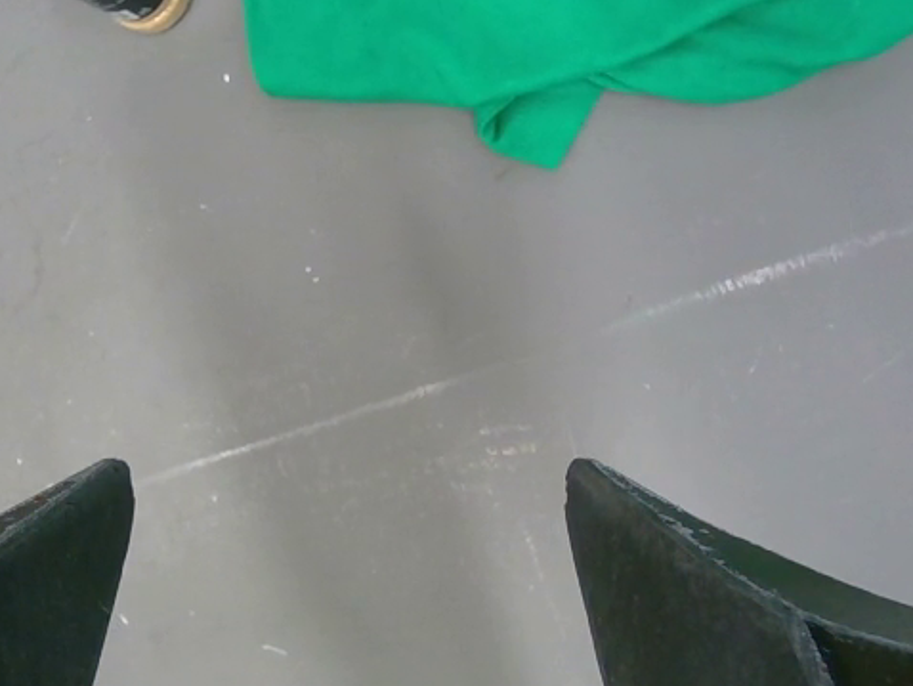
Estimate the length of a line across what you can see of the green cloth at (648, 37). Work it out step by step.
Real span ≈ 21.5 cm
Edges: (249, 37), (902, 37)
Apparent span = 902 - 249 = 653 px
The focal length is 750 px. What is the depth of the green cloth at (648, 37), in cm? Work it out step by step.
Depth = focal length · real span / apparent span = 750 · 21.5 / 653 = 24.7 cm
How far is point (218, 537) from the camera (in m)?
0.334
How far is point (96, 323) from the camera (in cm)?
33.7
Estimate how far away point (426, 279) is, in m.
0.289
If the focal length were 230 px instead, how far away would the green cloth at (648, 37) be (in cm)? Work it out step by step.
Depth = focal length · real span / apparent span = 230 · 21.5 / 653 = 7.6 cm
